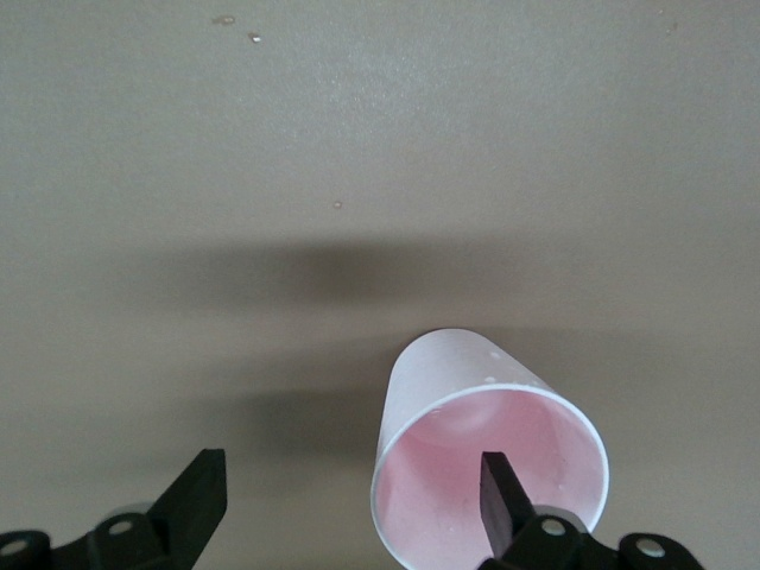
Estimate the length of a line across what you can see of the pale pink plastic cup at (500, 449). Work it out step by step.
Real span ≈ 7.0 cm
Endpoints: (378, 449), (603, 449)
Span in the image = 603 - 378 = 225 px
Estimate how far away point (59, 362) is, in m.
0.215
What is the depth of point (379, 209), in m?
0.203
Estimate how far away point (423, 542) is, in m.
0.155
